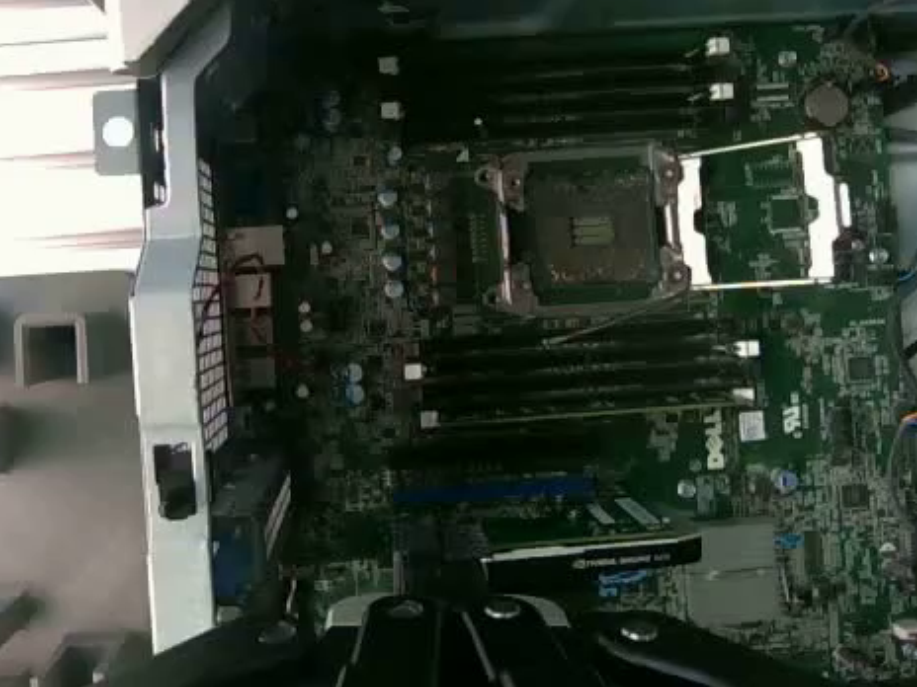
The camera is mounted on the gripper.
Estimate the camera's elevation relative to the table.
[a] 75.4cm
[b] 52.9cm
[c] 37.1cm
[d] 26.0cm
[c]

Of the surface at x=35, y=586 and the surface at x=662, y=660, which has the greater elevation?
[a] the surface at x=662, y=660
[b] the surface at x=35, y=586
[a]

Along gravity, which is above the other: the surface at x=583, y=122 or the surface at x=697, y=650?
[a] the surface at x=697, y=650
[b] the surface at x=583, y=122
[a]

